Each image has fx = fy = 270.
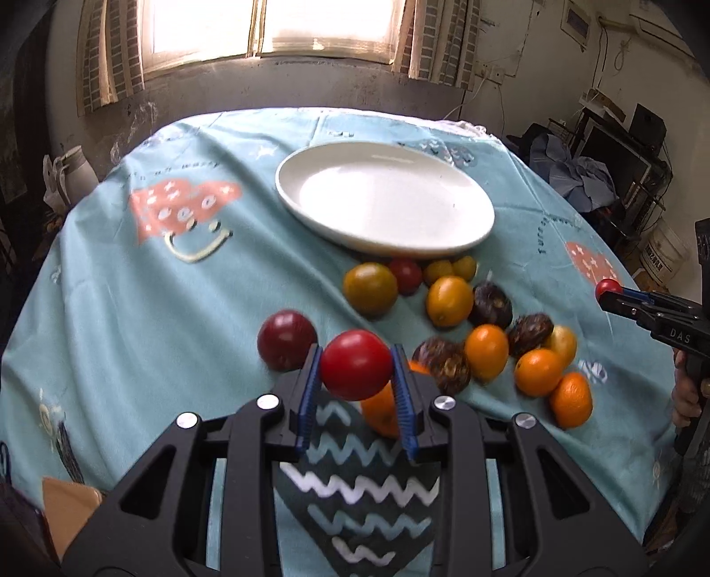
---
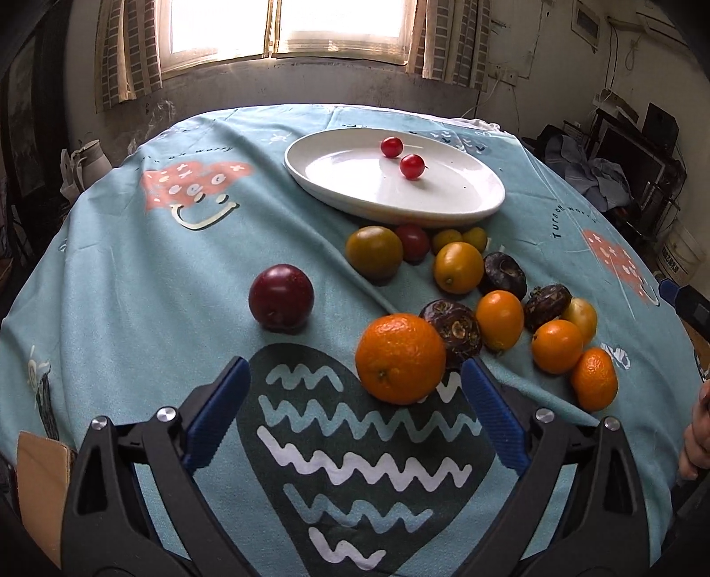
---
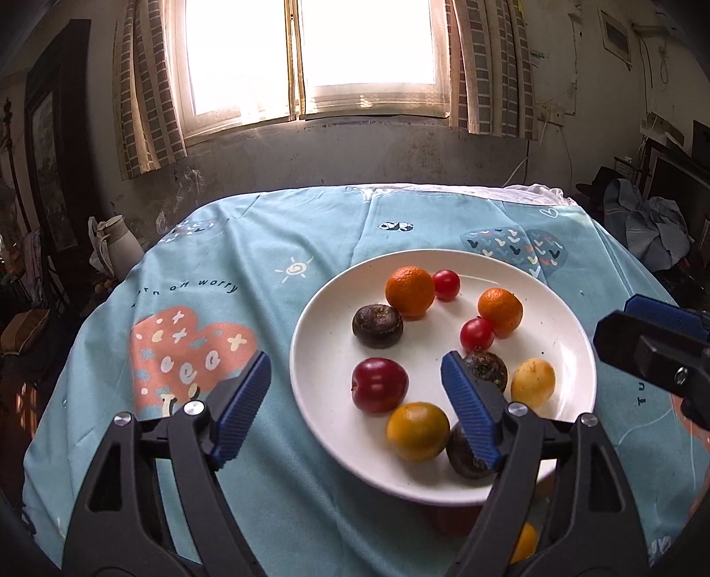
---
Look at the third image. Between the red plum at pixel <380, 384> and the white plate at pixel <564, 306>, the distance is 197 millimetres.
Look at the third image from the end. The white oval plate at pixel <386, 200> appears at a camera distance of 315 millimetres.
